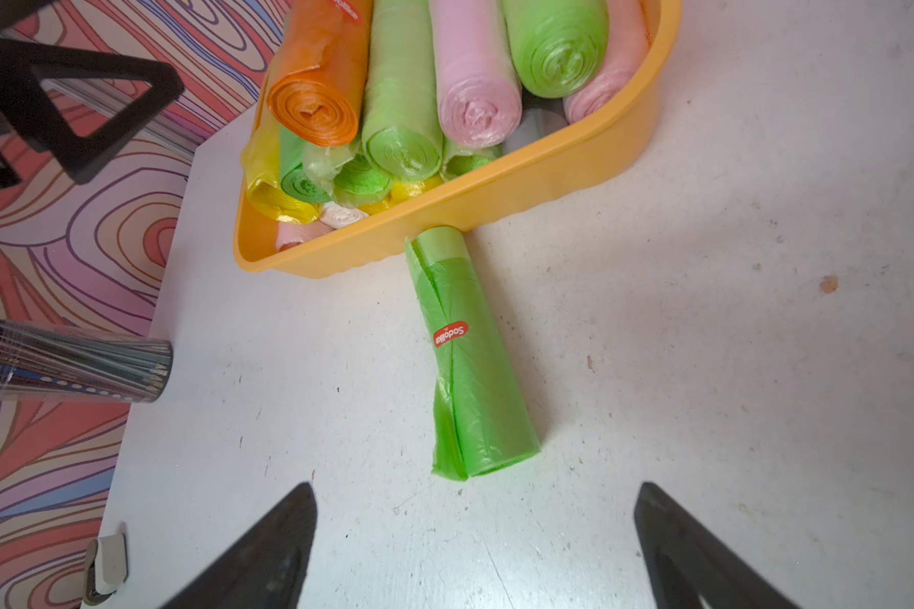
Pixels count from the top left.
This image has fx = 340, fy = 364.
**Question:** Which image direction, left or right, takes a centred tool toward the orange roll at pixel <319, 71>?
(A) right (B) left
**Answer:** B

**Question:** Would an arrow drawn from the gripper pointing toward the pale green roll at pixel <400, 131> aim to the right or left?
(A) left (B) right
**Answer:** A

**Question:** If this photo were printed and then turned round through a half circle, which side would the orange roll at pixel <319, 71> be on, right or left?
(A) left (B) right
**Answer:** B

